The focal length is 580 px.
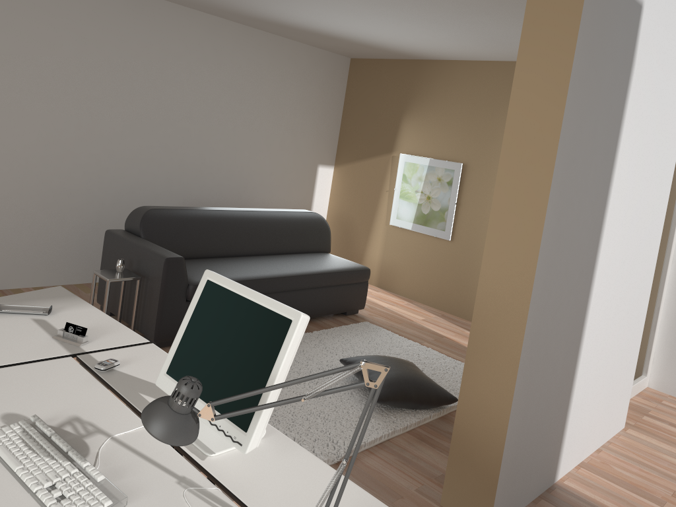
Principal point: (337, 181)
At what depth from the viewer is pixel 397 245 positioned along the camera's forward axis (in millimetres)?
6531

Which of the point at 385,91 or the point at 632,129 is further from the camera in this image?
the point at 385,91

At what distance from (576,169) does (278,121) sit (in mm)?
4323

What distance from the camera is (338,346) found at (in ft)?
14.7

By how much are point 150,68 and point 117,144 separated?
77cm

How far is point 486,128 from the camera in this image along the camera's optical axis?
230 inches

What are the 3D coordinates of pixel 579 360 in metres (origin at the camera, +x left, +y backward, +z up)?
(-1.26, -3.02, -0.93)

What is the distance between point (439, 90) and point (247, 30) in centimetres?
213

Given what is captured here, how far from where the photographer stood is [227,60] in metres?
5.89

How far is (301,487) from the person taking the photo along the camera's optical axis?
59.5 inches

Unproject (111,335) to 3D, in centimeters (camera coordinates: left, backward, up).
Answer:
(91, -233, -61)

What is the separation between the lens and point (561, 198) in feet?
8.27

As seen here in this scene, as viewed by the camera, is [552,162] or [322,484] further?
[552,162]

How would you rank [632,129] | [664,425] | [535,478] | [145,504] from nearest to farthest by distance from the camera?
[145,504]
[535,478]
[632,129]
[664,425]

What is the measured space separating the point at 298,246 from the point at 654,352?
315 cm

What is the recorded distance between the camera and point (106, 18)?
195 inches

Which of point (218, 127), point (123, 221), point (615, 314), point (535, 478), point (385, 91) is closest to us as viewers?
point (535, 478)

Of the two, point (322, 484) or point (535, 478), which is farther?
point (535, 478)

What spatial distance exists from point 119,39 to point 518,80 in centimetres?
378

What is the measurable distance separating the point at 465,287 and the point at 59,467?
195 inches

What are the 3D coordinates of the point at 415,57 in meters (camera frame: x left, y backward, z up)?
(-0.85, -6.39, 1.36)

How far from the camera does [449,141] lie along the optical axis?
6139 millimetres

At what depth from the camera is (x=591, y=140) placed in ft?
8.74
